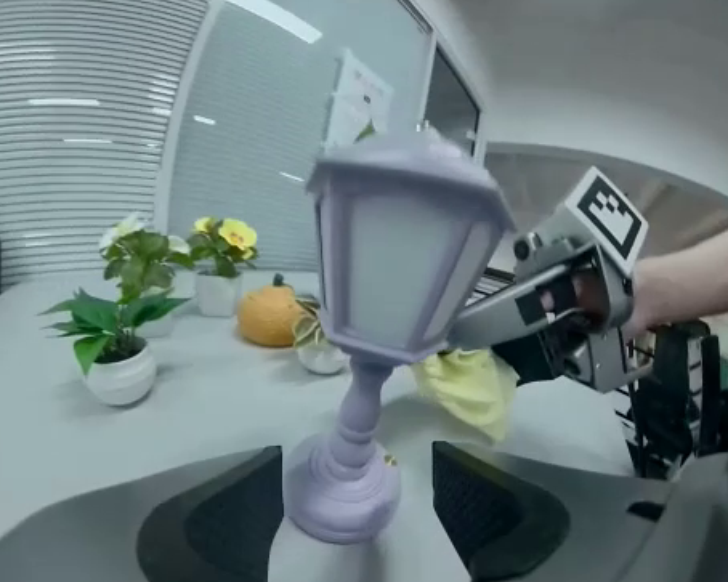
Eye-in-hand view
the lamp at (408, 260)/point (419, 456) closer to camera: the lamp at (408, 260)
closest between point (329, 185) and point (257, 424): point (329, 185)
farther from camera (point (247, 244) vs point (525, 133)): point (525, 133)
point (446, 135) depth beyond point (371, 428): 1745 mm
